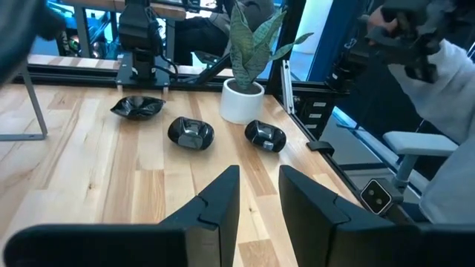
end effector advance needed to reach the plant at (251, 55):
0.409m
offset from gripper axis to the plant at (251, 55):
right 0.012m, up 0.043m
